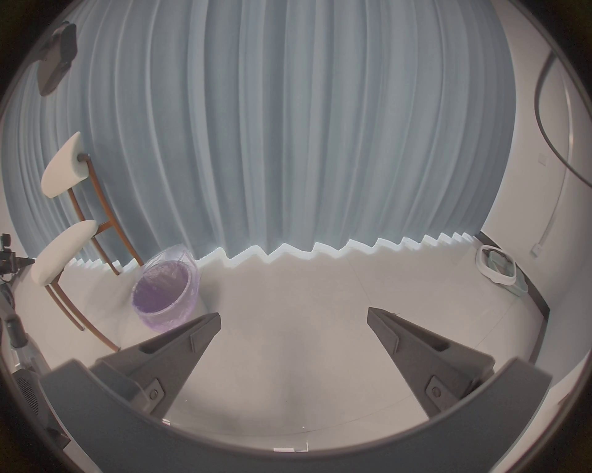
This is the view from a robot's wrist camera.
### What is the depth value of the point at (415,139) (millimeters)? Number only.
561

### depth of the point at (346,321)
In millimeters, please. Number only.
575

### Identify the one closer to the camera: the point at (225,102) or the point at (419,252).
point at (225,102)

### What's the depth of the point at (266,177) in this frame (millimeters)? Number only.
638

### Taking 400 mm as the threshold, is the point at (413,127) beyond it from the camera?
Yes.

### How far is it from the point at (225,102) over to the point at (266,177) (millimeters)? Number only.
336

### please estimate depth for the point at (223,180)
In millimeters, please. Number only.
633

